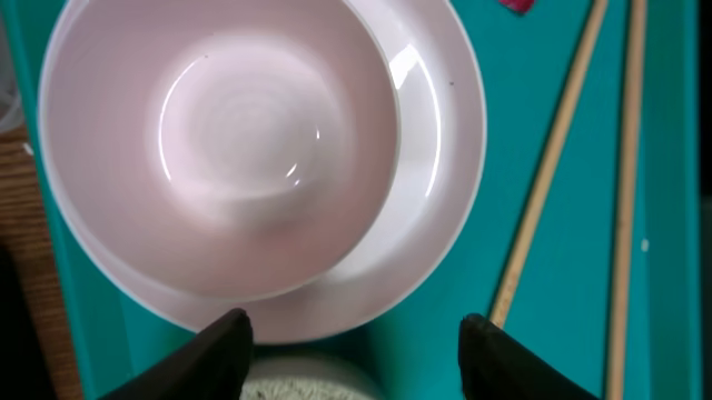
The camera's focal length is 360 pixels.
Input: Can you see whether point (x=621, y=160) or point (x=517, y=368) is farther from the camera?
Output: point (x=621, y=160)
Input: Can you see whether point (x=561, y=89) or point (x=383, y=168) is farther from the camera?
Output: point (x=561, y=89)
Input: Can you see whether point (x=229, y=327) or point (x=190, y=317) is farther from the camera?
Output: point (x=190, y=317)
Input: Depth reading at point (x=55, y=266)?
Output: about 17.4 centimetres
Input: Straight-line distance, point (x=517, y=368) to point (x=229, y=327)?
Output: about 5.9 centimetres
